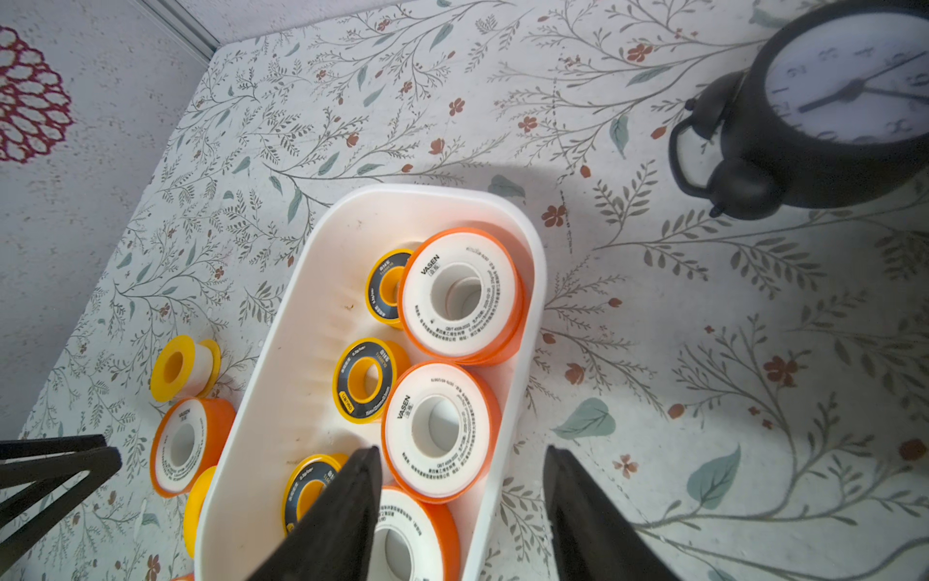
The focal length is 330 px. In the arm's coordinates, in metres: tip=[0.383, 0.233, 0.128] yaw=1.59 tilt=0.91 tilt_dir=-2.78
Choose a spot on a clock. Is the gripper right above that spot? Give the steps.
Clock: pixel (829, 101)
Going straight down, the gripper lands at: (509, 454)
Gap right in the picture ≈ 0.162 m
Gap up in the picture ≈ 0.150 m
Picture right, in the arm's axes = (cos(yaw), sin(yaw)) = (cos(1.59), sin(1.59)) = (-0.019, 1.000)
Picture up, in the arm's axes = (-sin(yaw), cos(yaw)) = (-1.000, -0.019)
Move = gap right * picture right + gap up * picture up = 0.162 * (-0.019, 1.000) + 0.150 * (-1.000, -0.019) = (-0.153, 0.159) m
New position = tip + move = (0.383, 0.233) + (-0.153, 0.159) = (0.230, 0.392) m
Distance to move = sqrt((-0.153)^2 + 0.159^2) = 0.221 m
Lined up (within 0.02 m)? 0.221 >= 0.02, so no
